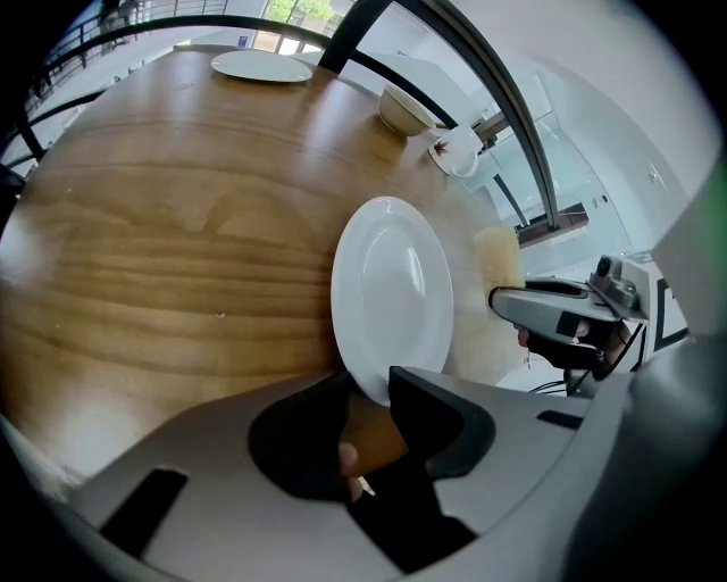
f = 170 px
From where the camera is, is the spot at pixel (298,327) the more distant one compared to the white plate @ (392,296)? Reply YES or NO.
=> NO
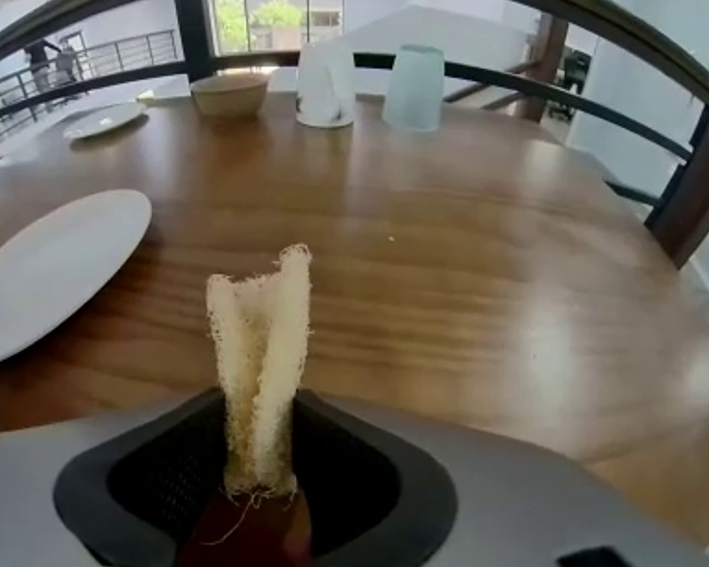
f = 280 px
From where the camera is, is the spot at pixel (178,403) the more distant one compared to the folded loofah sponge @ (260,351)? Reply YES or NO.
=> NO
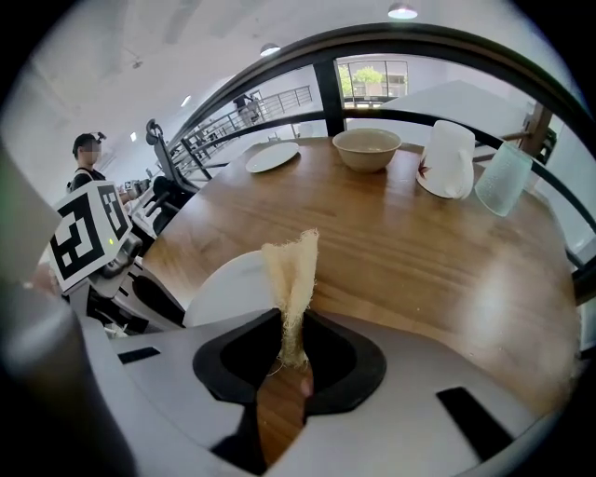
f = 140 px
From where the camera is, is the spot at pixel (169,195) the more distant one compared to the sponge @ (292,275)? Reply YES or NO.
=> YES
